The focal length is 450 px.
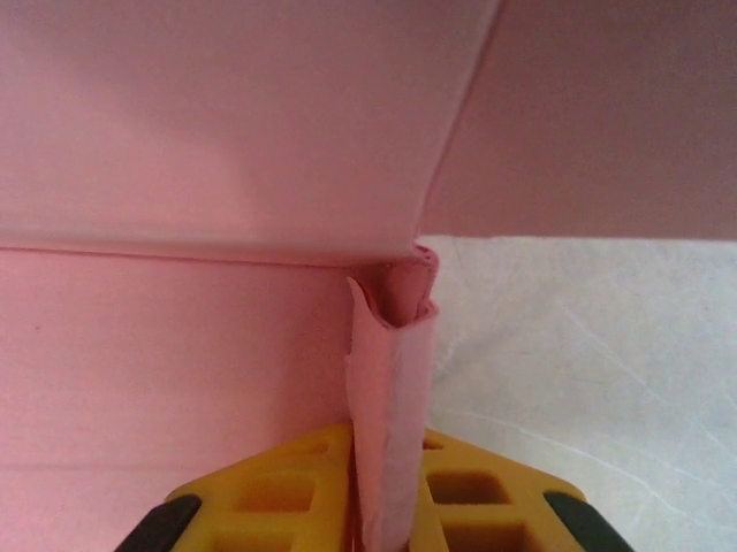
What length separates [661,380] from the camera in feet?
0.321

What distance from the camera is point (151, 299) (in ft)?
0.268

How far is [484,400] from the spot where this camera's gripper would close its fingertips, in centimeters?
2.6

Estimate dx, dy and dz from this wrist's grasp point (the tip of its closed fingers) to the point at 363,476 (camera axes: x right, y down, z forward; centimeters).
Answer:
(-0.1, -0.5, -2.5)

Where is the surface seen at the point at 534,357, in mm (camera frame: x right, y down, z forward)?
(36, 17, 94)

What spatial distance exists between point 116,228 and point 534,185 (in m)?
0.077

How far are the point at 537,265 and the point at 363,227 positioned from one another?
36mm

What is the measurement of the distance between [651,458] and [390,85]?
0.322 ft

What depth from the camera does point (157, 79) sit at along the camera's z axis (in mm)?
75

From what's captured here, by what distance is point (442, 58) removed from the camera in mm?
79

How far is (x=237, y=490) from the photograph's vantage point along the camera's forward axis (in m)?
0.067

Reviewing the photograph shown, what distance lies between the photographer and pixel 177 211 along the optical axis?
3.12 inches

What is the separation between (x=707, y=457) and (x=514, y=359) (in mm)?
54

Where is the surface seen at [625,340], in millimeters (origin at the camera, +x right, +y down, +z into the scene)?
(56, 13, 95)

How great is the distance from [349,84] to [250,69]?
1.7cm

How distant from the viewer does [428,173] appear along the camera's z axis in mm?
83

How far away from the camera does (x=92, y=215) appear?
0.078 meters

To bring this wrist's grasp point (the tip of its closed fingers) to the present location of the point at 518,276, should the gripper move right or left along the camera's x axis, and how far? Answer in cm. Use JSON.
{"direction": "right", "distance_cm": 3.0}

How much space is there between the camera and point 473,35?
7.8 centimetres

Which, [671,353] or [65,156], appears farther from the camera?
[671,353]

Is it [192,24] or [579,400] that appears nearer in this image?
[192,24]

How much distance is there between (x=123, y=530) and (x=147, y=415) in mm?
26

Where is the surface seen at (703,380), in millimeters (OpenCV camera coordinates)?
(75, 23, 99)
